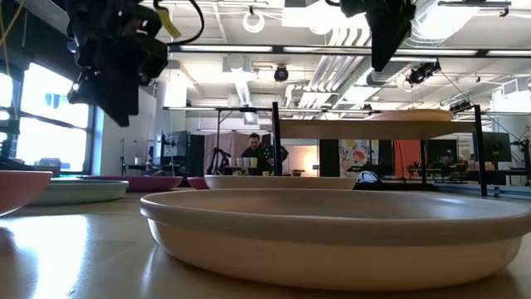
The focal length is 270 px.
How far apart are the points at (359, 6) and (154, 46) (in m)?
0.33
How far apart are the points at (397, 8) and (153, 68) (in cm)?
36.1
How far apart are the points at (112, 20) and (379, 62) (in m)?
0.37
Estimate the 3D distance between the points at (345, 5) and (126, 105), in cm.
36.4
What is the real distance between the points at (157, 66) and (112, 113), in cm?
10.6
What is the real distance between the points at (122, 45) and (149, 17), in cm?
4.9
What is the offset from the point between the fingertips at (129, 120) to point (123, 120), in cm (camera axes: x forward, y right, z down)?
0.8, -1.1, 0.0
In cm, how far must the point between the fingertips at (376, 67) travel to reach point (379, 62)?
1.8
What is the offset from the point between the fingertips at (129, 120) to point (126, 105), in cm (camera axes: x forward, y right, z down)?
-1.5, 0.5, -1.5
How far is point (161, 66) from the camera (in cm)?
40.1
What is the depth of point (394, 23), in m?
0.40
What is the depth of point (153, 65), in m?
0.40
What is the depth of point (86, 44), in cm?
31.8
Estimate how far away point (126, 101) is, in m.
0.32
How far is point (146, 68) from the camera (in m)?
0.40
